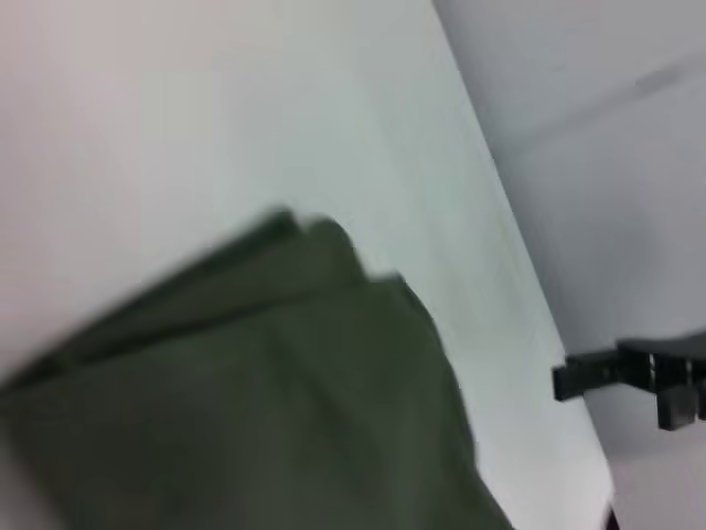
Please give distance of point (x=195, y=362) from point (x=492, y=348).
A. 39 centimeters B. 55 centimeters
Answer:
A
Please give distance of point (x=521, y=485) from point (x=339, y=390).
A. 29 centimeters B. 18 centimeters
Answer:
A
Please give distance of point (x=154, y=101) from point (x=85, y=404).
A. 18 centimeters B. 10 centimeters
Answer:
A
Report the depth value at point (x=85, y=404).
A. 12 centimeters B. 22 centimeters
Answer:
B
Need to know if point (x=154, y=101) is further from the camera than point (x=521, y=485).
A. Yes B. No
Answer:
B
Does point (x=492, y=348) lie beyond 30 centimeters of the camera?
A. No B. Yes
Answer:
B
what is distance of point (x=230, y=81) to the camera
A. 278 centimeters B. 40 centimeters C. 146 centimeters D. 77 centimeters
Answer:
B
